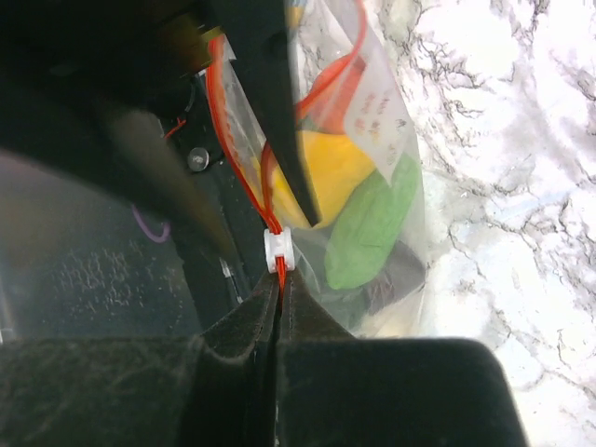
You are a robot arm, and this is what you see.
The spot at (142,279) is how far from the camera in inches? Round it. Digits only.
19
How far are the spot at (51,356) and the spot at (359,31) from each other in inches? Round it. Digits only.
16
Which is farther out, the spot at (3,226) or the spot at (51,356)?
spot at (3,226)
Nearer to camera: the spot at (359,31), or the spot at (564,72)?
spot at (564,72)
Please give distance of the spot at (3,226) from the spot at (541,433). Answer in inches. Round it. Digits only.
30
